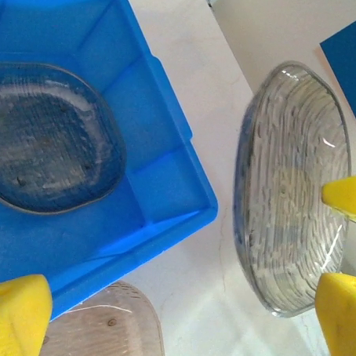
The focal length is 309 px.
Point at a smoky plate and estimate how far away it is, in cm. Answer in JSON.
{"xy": [37, 137], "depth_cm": 28.0}
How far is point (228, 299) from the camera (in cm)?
39.3
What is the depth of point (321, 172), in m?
0.24
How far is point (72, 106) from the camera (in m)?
0.31
